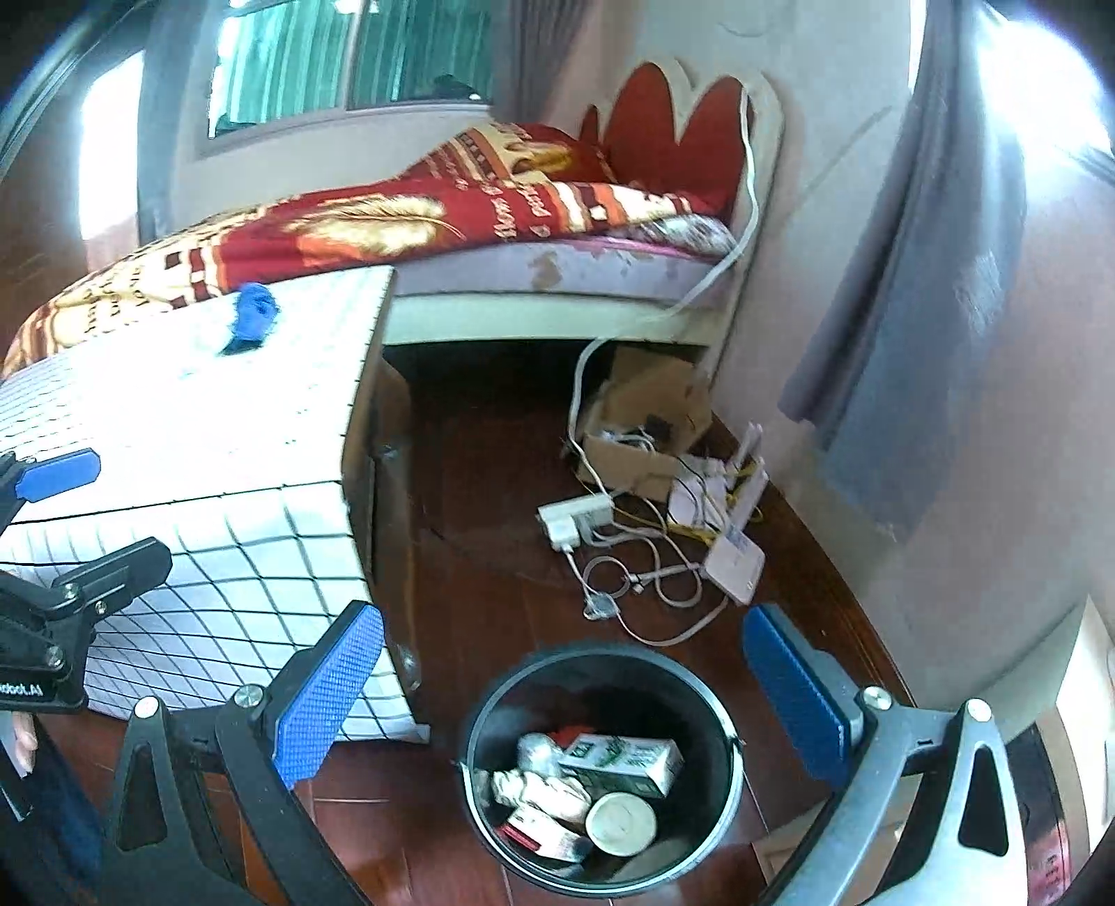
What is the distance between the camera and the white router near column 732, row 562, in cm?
73.3 cm
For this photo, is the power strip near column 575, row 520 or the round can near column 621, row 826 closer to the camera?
the round can
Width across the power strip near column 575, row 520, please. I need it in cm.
8.6 cm
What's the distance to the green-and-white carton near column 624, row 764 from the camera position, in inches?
14.1 in
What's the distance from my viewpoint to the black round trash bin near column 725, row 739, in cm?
31.2 cm
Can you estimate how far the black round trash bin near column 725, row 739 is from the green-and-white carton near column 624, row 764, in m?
0.109 m
